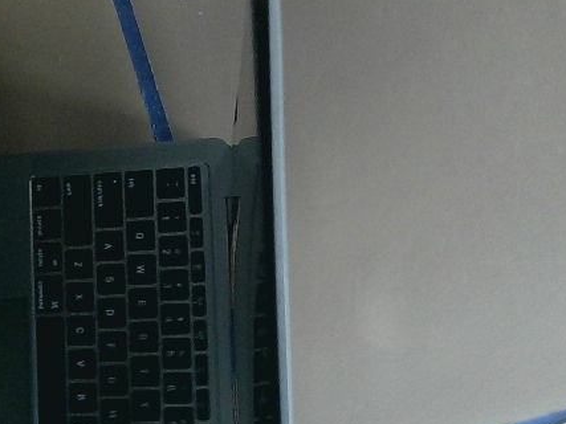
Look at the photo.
### What's the depth to the spot at (448, 351)?
0.354 meters

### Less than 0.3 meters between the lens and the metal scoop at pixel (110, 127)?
I can't answer that: there isn't a metal scoop in the photo.

### Locate the lid with one point.
(268, 255)

